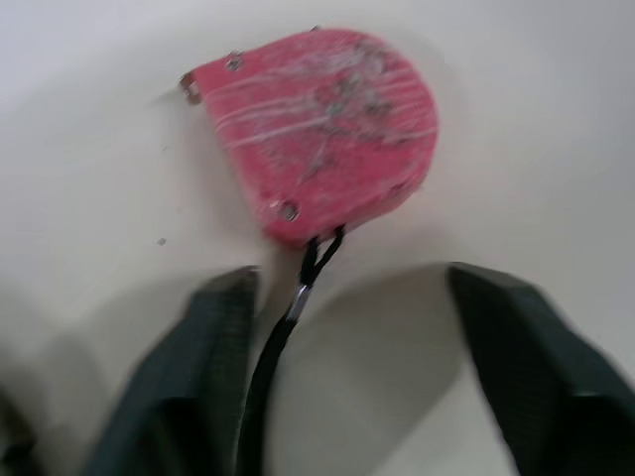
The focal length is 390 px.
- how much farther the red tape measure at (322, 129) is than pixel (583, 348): 1.5 in
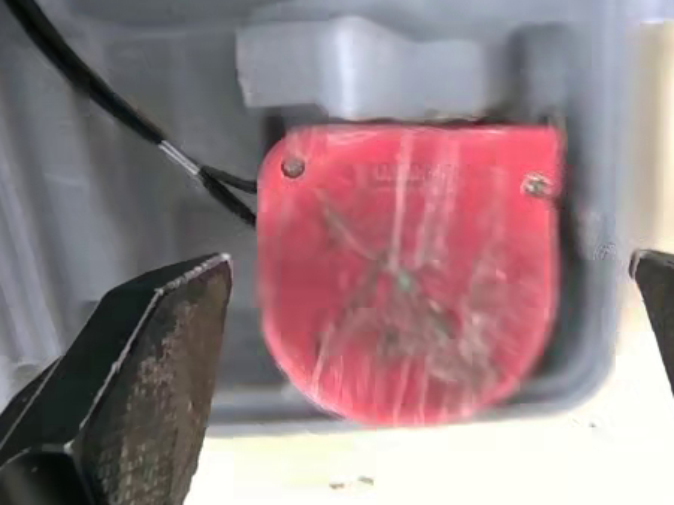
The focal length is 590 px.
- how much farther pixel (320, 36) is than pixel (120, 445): 1.7 in
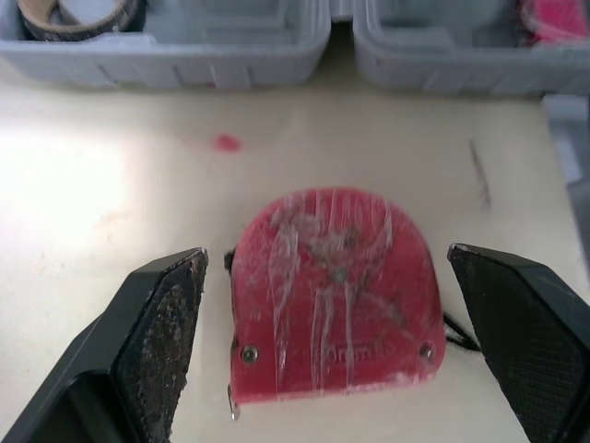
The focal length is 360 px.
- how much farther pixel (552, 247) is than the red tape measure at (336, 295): 1.1 in
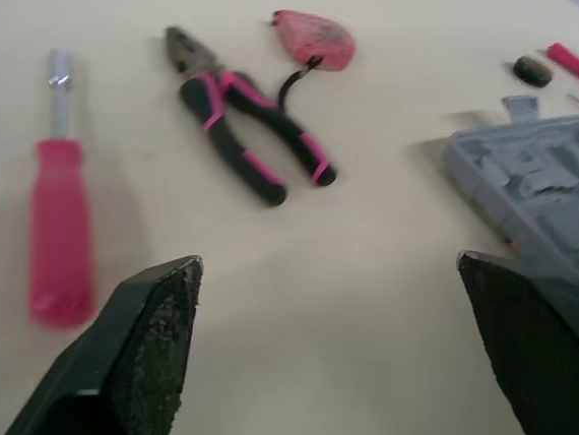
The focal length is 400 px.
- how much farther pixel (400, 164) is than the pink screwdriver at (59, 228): 4.2 in
